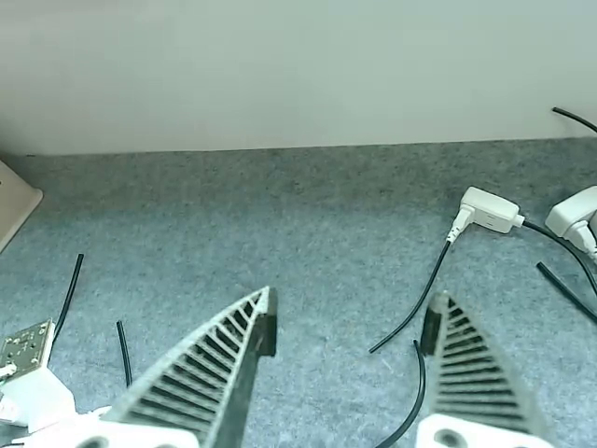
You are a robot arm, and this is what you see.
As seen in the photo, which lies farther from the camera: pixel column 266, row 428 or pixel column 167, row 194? Pixel column 167, row 194.
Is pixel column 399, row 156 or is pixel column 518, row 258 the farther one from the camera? Pixel column 399, row 156.
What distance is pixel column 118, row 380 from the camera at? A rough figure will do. About 410 mm.
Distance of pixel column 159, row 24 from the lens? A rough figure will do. About 416 mm.
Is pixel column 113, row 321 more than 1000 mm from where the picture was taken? No.
